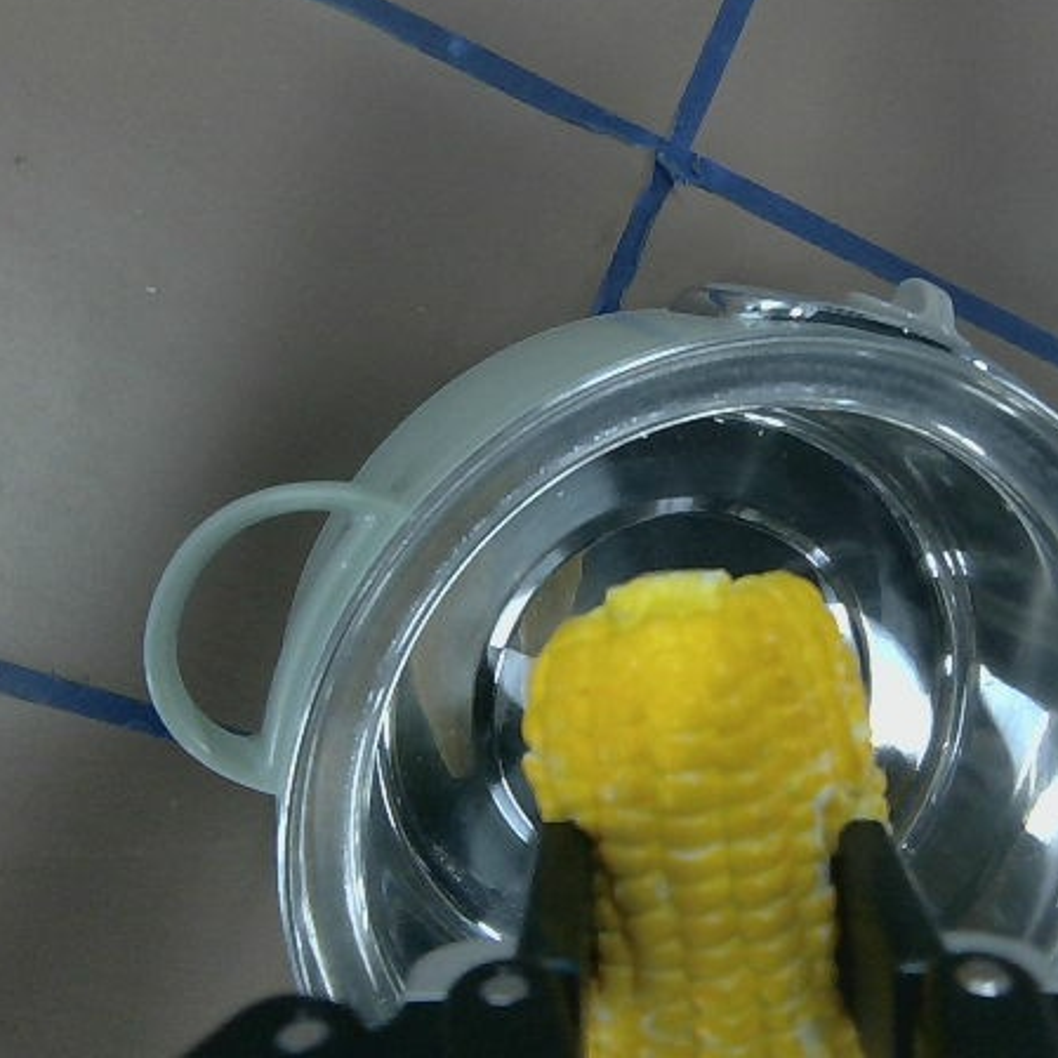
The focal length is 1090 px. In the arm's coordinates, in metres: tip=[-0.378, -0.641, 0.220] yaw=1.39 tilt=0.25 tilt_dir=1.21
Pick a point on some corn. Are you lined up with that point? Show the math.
Corn: pixel (698, 710)
Spot straight below the gripper: (705, 883)
Error right in the picture ~ 0.002 m
Error up in the picture ~ 0.024 m
Picture right, in the arm's axes = (cos(yaw), sin(yaw)) = (cos(1.39), sin(1.39)) = (0.180, 0.984)
Picture up, in the arm's axes = (-sin(yaw), cos(yaw)) = (-0.984, 0.180)
Move = error right * picture right + error up * picture up = 0.002 * (0.180, 0.984) + 0.024 * (-0.984, 0.180) = (-0.023, 0.006) m
Target = tip + move = (-0.378, -0.641) + (-0.023, 0.006) = (-0.401, -0.635) m
Distance to move = sqrt((-0.023)**2 + 0.006**2) = 0.024 m
Lined up (within 0.02 m)? 0.024 >= 0.02, so no
